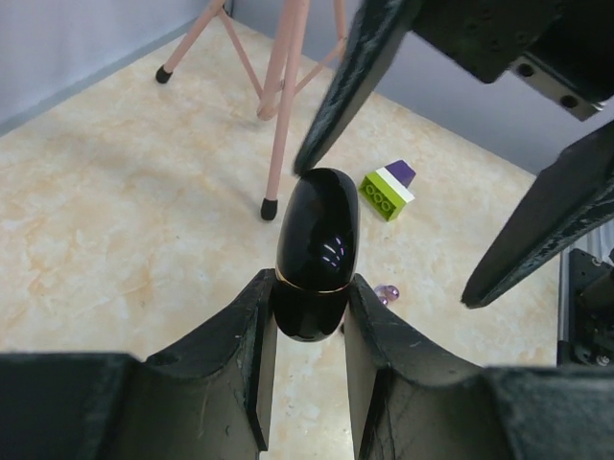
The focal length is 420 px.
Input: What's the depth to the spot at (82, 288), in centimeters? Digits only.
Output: 39.9
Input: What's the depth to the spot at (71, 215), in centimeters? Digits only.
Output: 44.4
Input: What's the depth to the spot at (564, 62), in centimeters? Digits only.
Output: 14.8
